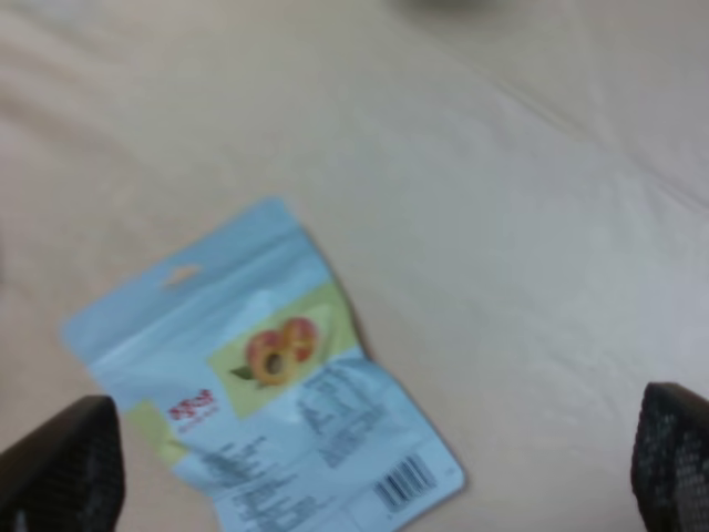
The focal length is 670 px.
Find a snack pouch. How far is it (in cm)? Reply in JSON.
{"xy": [235, 362], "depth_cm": 37.0}
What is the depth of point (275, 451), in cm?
36.8
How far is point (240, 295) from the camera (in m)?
0.368
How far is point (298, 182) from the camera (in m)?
0.388
